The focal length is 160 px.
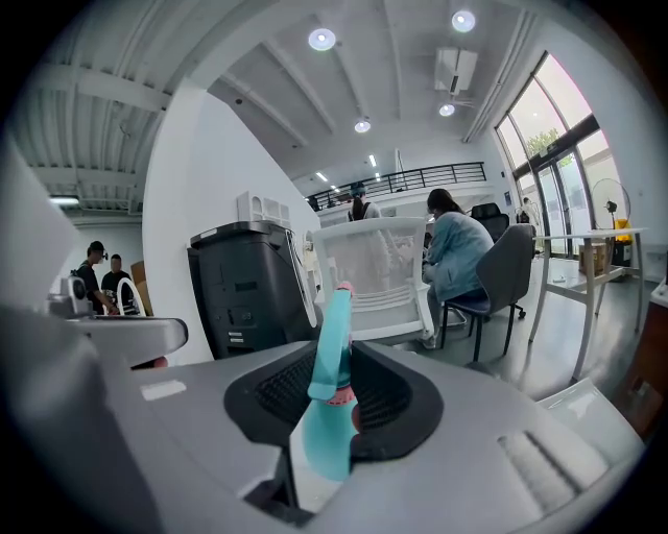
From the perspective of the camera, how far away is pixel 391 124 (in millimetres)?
3983

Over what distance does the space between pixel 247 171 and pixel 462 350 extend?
134.45 inches

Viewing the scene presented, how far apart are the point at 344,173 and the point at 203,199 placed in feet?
18.448

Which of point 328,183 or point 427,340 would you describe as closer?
point 427,340

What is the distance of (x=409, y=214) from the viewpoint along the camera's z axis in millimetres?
5311

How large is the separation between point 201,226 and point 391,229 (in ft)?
6.336

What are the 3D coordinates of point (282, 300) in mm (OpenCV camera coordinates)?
(-281, 185, 802)

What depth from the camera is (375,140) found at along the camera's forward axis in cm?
454.7

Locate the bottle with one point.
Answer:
(329,385)

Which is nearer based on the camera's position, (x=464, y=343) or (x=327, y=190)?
(x=464, y=343)

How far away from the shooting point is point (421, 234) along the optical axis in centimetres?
55.3

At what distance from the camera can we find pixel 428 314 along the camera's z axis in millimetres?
619

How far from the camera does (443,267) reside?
86.2 cm

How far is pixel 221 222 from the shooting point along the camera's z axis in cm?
170.2

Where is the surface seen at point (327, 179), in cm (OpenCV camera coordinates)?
(-33.2, -362.5, 610.6)

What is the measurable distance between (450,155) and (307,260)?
5.822 metres

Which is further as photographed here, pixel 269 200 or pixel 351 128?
pixel 351 128

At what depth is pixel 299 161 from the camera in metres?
5.472
